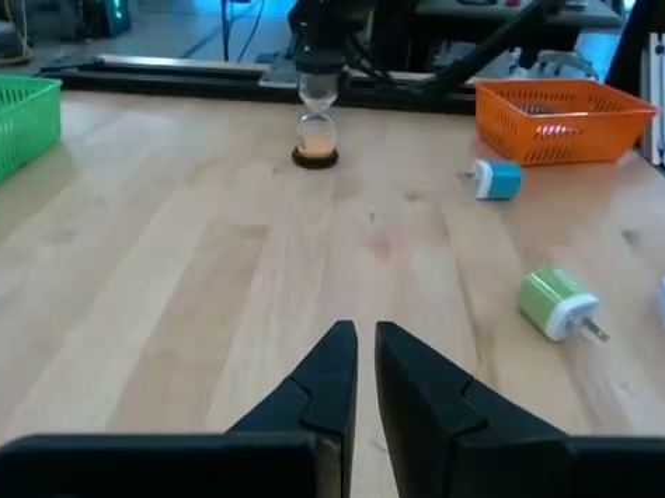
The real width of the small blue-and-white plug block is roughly 0.038 meters.
